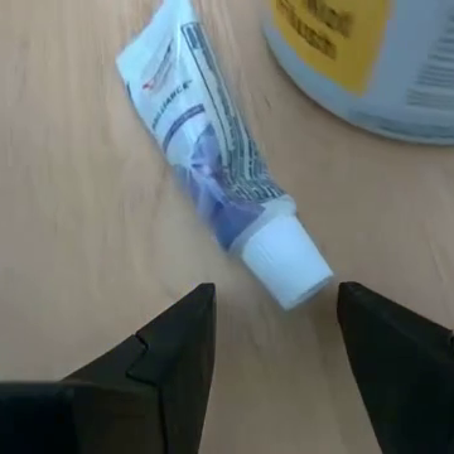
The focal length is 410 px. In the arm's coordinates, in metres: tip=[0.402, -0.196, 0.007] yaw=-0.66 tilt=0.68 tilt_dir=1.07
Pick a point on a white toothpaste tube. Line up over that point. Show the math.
White toothpaste tube: pixel (180, 98)
Spot straight below the gripper: (276, 299)
Offset right in the picture: about -0.026 m
Offset up in the picture: about 0.055 m
Picture right, in the arm's axes = (cos(yaw), sin(yaw)) = (cos(-0.66), sin(-0.66)) = (0.790, -0.613)
Picture up, in the arm's axes = (-sin(yaw), cos(yaw)) = (0.613, 0.790)
Move = offset right * picture right + offset up * picture up = -0.026 * (0.790, -0.613) + 0.055 * (0.613, 0.790) = (0.013, 0.059) m
Goal = tip + move = (0.402, -0.196) + (0.013, 0.059) = (0.415, -0.137) m
Length of the move = sqrt(0.013^2 + 0.059^2) = 0.060 m
Lined up to begin with (within 0.02 m)? 0.060 >= 0.02, so no
